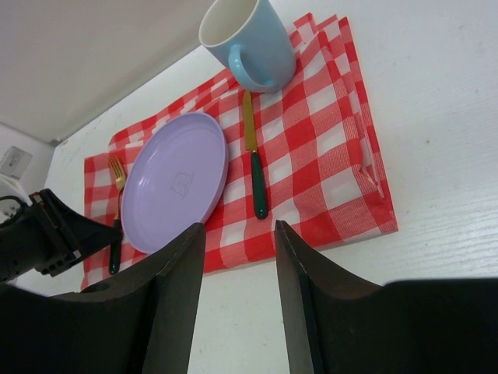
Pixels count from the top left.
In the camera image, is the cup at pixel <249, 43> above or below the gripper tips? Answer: above
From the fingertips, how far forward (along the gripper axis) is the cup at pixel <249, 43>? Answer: 22.6 cm
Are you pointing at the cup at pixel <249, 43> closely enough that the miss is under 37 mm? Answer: yes
